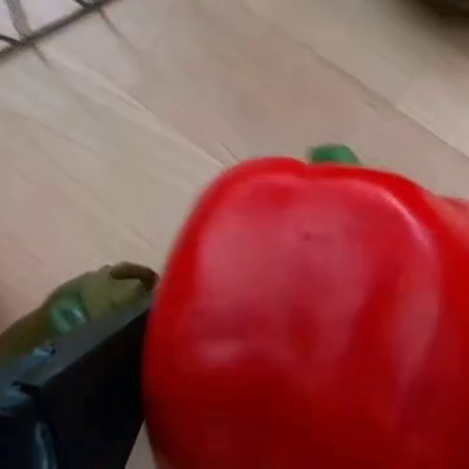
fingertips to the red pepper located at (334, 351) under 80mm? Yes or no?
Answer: yes
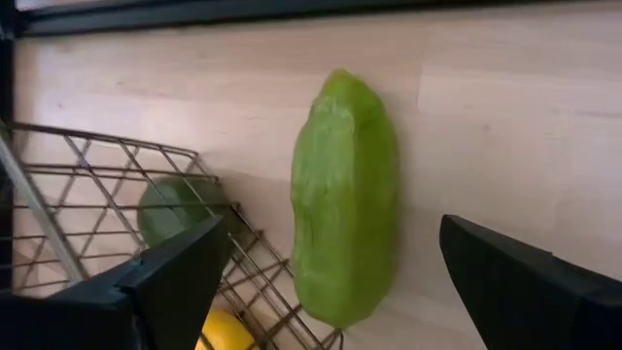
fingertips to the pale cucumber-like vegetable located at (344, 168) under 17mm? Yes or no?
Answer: no
